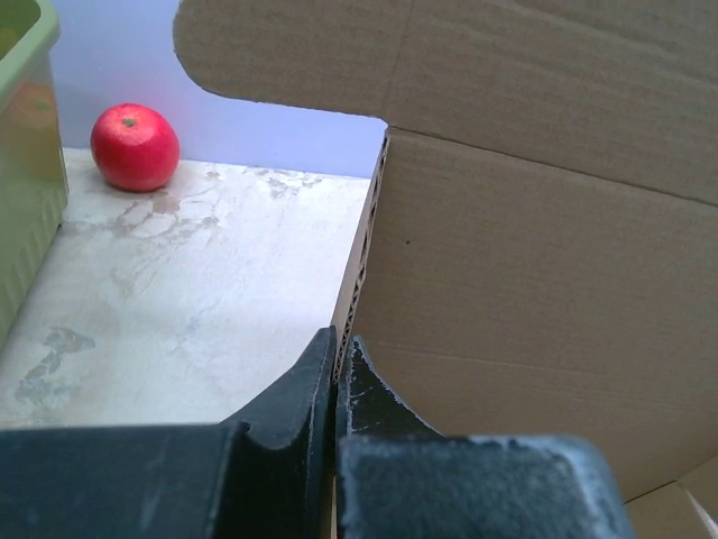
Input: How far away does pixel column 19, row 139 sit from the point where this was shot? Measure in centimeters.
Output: Depth: 25.0 cm.
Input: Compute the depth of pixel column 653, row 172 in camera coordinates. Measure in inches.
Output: 5.3 in, roughly.
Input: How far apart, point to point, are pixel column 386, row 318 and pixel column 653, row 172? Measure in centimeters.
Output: Best guess: 10.1 cm.
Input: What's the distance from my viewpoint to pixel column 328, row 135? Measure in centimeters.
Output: I'd estimate 50.6 cm.
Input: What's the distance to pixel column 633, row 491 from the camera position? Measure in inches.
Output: Its depth is about 12.8 in.
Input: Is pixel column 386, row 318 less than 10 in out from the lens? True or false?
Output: True.
